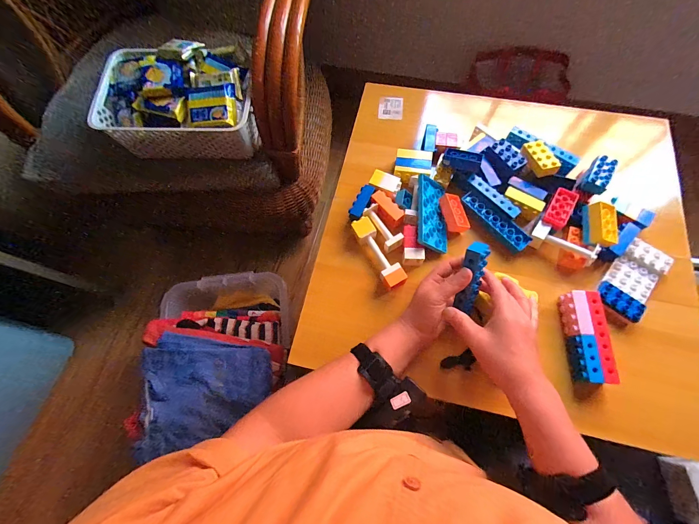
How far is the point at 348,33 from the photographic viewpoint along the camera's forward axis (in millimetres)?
1017

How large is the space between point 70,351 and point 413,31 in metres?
1.497

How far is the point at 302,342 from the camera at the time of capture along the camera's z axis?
0.485m

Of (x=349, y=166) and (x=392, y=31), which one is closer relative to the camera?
(x=349, y=166)

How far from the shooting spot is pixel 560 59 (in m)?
0.968

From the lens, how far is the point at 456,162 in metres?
0.538

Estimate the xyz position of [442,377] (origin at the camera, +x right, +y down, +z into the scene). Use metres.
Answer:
(0.137, 0.171, 0.446)

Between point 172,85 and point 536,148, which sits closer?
point 536,148

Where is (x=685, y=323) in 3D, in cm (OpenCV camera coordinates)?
(50.4, 9.2, 45.3)

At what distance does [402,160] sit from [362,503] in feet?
1.635

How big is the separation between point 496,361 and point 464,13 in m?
1.219

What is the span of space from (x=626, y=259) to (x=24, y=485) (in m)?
1.505

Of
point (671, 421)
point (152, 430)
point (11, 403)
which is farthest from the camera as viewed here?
point (11, 403)

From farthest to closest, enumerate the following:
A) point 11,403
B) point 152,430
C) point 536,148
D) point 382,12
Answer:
point 382,12
point 11,403
point 152,430
point 536,148

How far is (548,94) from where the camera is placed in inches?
40.71

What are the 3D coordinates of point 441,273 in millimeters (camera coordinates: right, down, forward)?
(138, 17, 451)

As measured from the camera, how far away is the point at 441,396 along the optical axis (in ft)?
1.440

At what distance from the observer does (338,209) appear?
0.546m

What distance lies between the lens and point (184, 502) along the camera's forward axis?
0.204 meters

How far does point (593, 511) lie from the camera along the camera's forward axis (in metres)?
0.280

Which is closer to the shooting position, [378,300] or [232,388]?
[378,300]

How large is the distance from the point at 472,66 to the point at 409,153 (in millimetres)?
812

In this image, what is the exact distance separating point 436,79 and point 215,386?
1.277 m
